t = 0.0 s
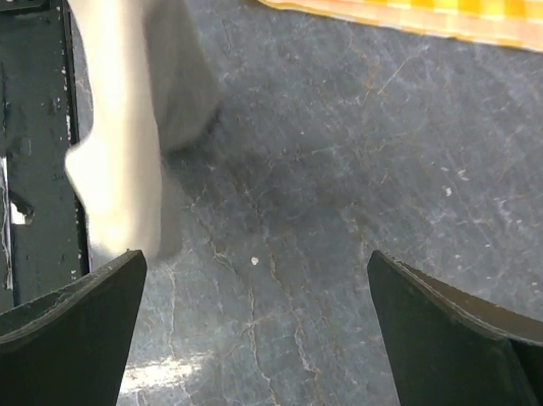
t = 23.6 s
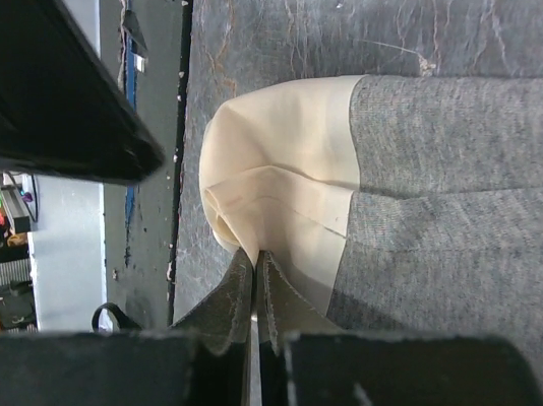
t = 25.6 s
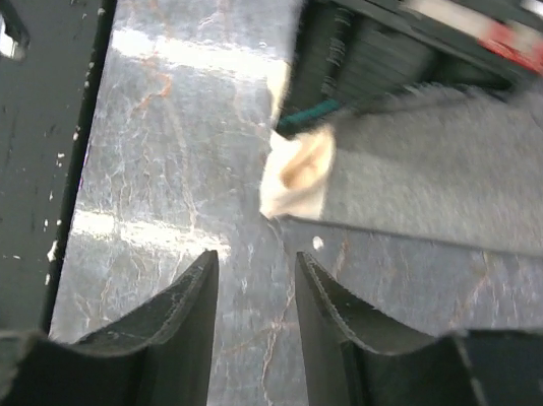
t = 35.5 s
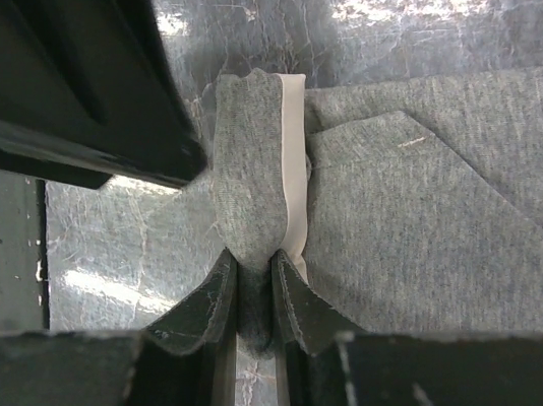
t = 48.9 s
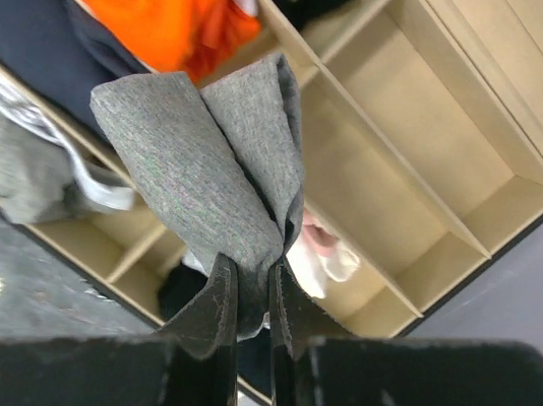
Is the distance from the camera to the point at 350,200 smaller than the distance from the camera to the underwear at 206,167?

No.

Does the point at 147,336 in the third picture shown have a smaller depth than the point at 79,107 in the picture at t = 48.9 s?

Yes.

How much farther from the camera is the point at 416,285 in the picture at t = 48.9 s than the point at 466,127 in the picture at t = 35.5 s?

15.8 centimetres.

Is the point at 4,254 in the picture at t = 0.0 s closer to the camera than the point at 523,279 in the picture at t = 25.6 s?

No.

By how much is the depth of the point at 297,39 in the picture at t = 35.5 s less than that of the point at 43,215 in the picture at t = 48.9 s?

6.3 centimetres.

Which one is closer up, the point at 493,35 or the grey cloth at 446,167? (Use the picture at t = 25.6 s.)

The point at 493,35.

